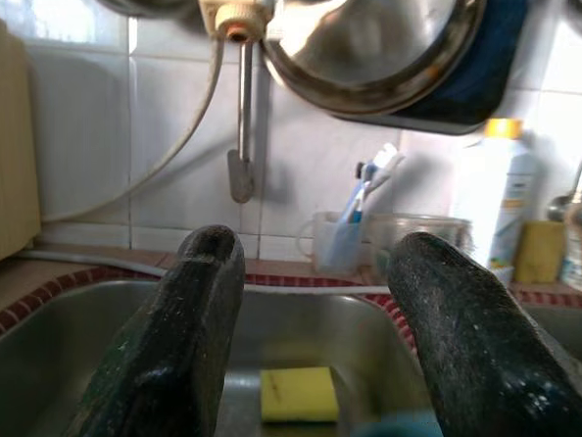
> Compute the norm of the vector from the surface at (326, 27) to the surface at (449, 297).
~45 cm
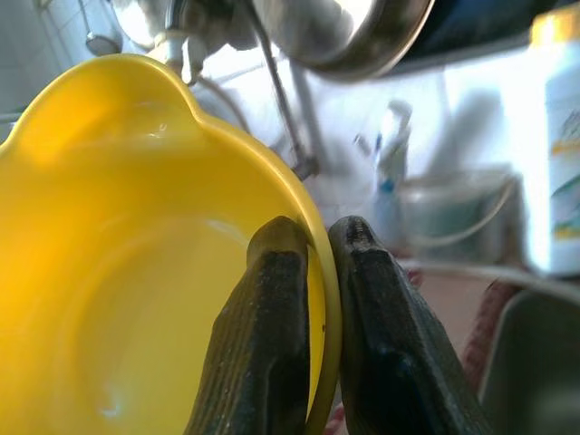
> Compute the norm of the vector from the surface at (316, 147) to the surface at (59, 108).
~45 cm
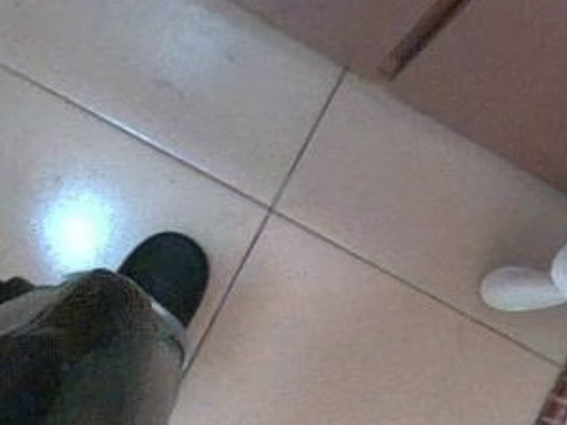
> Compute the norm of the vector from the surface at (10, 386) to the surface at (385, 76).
~56 cm
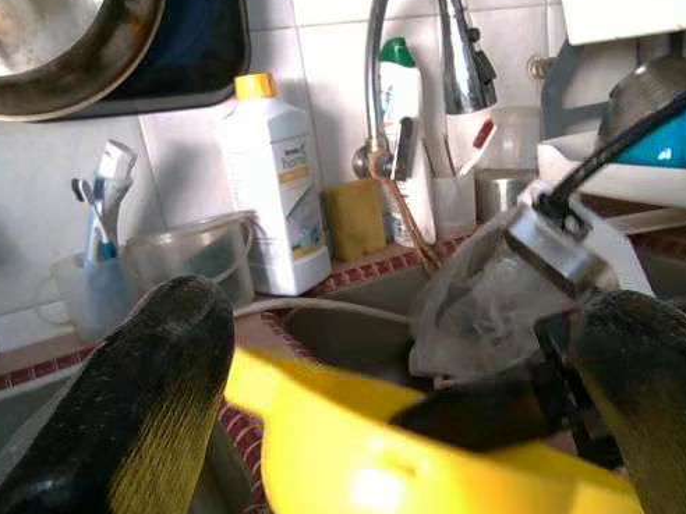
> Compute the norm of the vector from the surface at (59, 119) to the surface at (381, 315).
~38 cm
